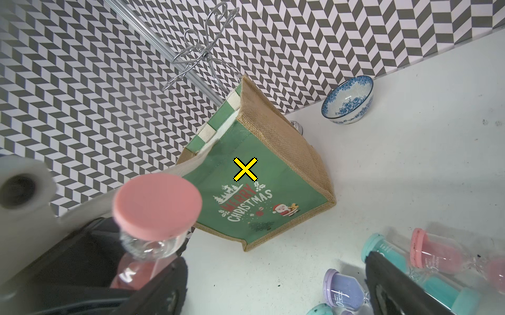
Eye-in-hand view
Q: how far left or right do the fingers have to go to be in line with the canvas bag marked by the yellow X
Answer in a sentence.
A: Lining my fingers up with the canvas bag marked by the yellow X takes a sideways move of 1.3 inches left.
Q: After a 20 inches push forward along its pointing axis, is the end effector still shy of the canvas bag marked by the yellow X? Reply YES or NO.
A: NO.
